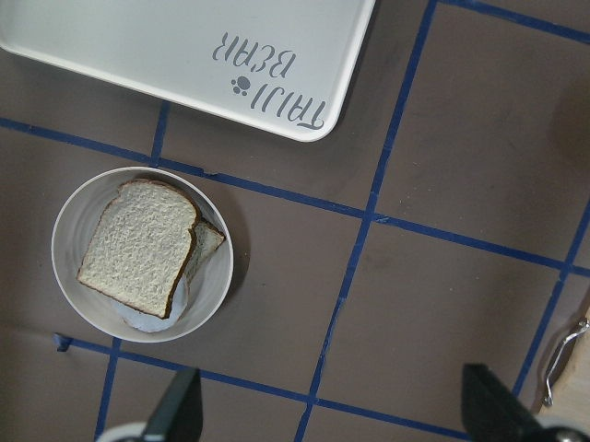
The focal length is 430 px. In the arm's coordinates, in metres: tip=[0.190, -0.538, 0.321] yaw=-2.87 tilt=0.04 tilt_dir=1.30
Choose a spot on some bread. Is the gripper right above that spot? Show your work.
Bread: pixel (142, 244)
Going straight down, the gripper lands at: (314, 235)
Offset right in the picture ≈ -0.184 m
Offset up in the picture ≈ -0.002 m
Picture right, in the arm's axes = (cos(yaw), sin(yaw)) = (cos(-2.87), sin(-2.87)) = (-0.963, -0.268)
Picture up, in the arm's axes = (-sin(yaw), cos(yaw)) = (0.268, -0.963)
Move = offset right × picture right + offset up × picture up = -0.184 × (-0.963, -0.268) + (-0.002) × (0.268, -0.963) = (0.177, 0.051) m
Goal = tip + move = (0.190, -0.538) + (0.177, 0.051) = (0.367, -0.487) m
Length of the move = √(0.177² + 0.051²) = 0.184 m
Lined up (within 0.02 m)? 0.184 ≥ 0.02, so no
